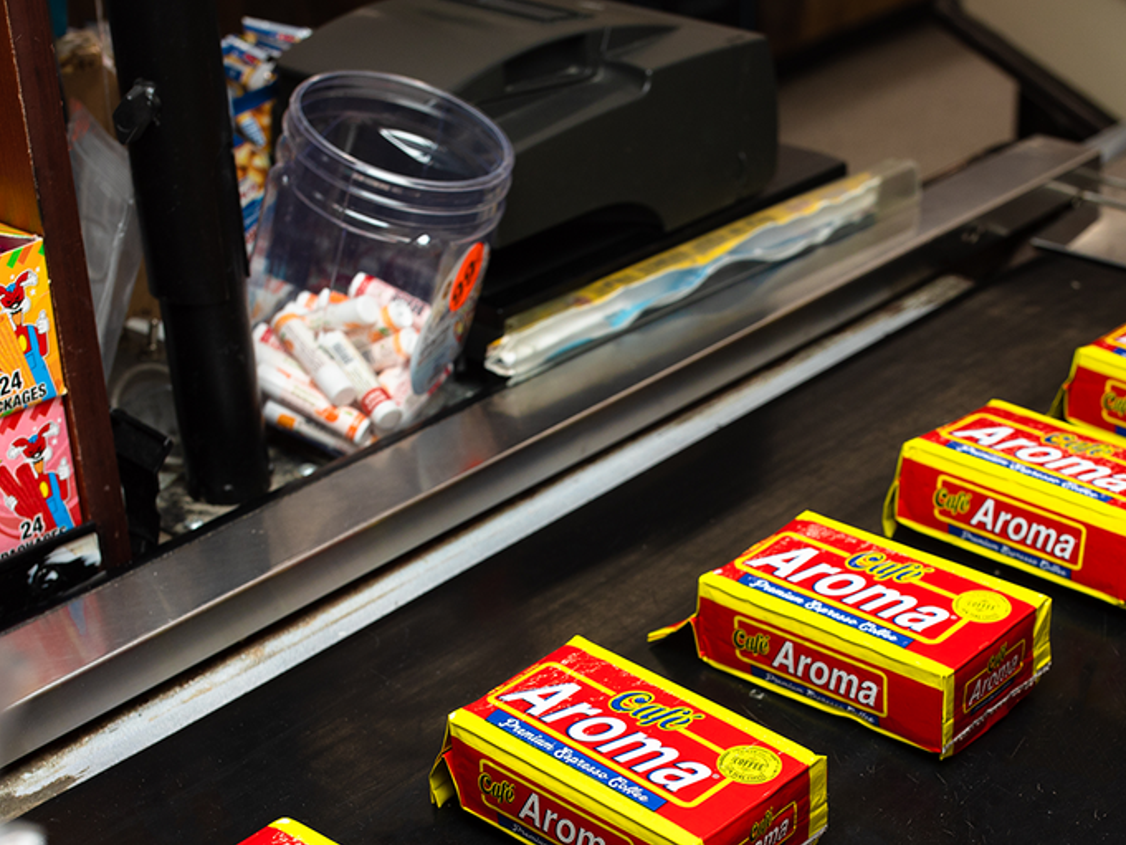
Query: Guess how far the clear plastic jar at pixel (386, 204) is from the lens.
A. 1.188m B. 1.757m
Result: A
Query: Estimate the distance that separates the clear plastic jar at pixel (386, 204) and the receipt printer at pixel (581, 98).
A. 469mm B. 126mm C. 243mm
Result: B
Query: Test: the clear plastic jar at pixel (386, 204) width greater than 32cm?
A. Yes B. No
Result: B
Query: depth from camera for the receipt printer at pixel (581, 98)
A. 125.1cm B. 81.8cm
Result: A
